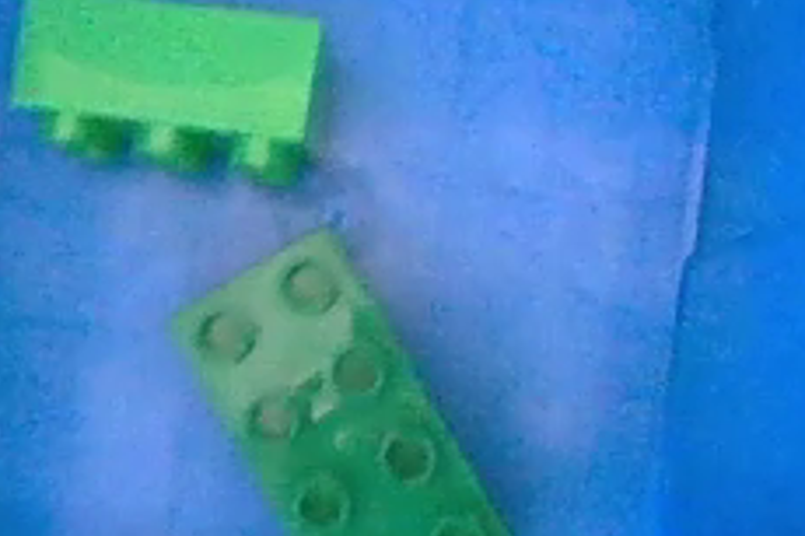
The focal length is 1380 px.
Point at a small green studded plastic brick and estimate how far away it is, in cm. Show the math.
Pixel: (320, 401)
Endpoints: (261, 486), (421, 393)
Span in pixels = sqrt((421 - 261)^2 + (486 - 393)^2) = 185 px
True span ≈ 3.0 cm
Depth = focal length * true span / span in pixels = 1380 * 3.0 / 185 = 22.4 cm
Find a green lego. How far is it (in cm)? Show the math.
Pixel: (187, 78)
Endpoints: (19, 63), (314, 104)
Span in pixels = sqrt((314 - 19)^2 + (104 - 63)^2) = 298 px
True span ≈ 4.8 cm
Depth = focal length * true span / span in pixels = 1380 * 4.8 / 298 = 22.2 cm
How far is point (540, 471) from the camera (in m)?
0.240
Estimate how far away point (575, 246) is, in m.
0.239
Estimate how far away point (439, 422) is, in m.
0.223
